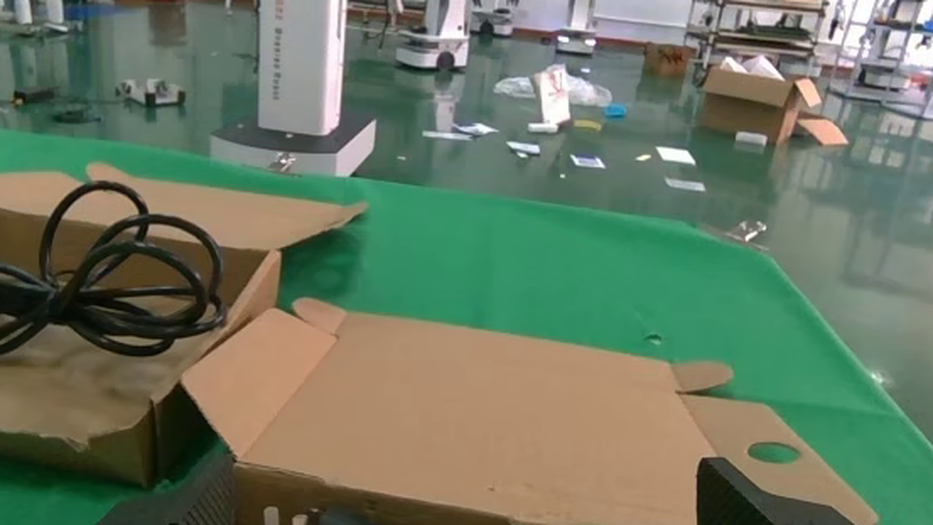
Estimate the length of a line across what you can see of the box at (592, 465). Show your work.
Actual size: about 30.3 cm
Opposite edges: (212, 423), (856, 495)
Size in the image = sqrt((856 - 212)^2 + (495 - 423)^2) = 648 px
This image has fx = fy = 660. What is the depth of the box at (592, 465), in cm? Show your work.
Depth = focal length * actual size / size in the image = 660 * 30.3 / 648 = 30.9 cm
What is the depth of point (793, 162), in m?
4.062
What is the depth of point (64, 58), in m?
4.789
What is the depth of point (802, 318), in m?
0.562
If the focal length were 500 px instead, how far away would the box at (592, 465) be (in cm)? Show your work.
Depth = focal length * actual size / size in the image = 500 * 30.3 / 648 = 23.4 cm
